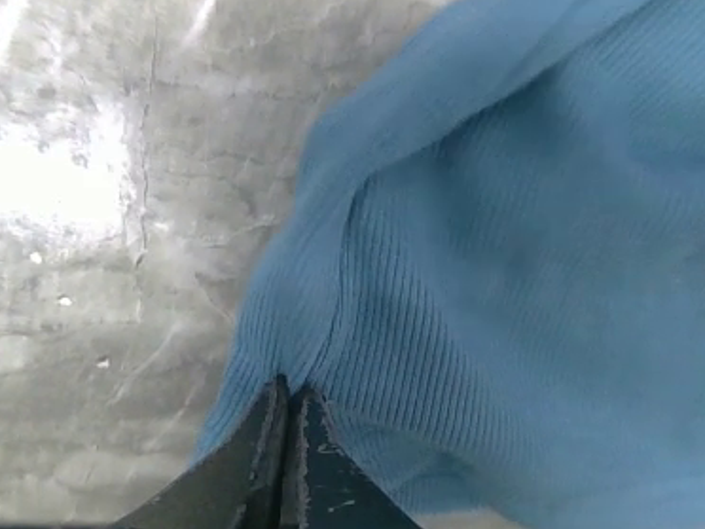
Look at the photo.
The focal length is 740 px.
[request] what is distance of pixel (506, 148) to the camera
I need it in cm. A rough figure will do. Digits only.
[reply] 15
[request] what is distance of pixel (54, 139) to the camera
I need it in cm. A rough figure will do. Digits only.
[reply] 14
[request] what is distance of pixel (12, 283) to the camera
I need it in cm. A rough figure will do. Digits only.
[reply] 15
